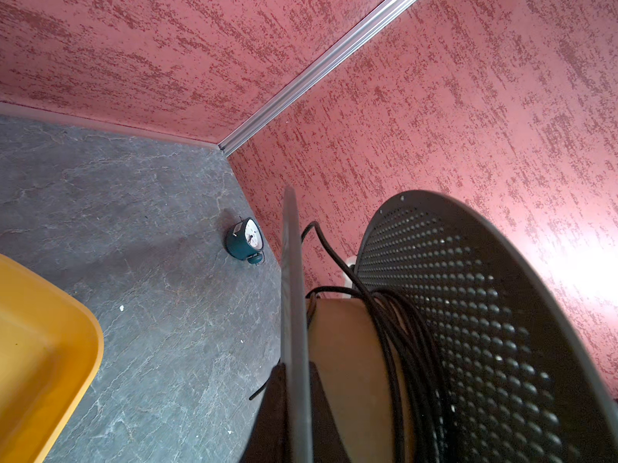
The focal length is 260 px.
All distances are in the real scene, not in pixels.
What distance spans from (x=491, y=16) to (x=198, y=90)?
2.140 ft

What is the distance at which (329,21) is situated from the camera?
1.847ft

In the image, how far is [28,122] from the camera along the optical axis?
334 millimetres

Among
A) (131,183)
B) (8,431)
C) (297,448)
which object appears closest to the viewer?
(297,448)

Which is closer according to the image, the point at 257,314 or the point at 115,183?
the point at 115,183

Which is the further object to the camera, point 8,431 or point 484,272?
point 8,431

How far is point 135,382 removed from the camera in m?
0.32

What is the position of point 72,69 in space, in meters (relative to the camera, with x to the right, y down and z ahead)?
(-0.333, -0.212, 0.342)

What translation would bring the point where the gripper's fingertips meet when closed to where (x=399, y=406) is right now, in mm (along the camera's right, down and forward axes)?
(41, 11, 6)

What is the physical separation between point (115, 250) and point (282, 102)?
1.829ft

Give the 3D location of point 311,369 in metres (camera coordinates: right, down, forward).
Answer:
(0.000, 0.043, 0.088)

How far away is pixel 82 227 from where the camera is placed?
0.34 meters

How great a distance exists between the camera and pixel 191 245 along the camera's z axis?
50.0cm

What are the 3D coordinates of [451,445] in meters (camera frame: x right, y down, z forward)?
(0.052, 0.074, 0.100)

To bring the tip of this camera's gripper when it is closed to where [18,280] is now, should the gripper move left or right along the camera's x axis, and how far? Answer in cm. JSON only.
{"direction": "left", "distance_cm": 26.3}

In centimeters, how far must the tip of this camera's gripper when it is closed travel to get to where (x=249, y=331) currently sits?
48.8

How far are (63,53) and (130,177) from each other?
0.18 meters

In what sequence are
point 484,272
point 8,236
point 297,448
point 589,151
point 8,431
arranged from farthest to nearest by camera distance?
1. point 589,151
2. point 8,236
3. point 8,431
4. point 484,272
5. point 297,448

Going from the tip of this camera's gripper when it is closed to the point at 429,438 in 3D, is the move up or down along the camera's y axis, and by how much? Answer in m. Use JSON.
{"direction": "down", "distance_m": 0.019}

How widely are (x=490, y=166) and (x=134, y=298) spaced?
0.77 metres

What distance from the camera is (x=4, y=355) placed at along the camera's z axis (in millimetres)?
232

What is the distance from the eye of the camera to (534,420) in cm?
7.2

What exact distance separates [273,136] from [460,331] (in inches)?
29.89

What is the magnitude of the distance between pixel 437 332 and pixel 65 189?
463 millimetres

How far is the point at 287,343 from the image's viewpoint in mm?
79

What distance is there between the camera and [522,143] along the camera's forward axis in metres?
0.62

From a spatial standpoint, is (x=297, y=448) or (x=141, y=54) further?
(x=141, y=54)
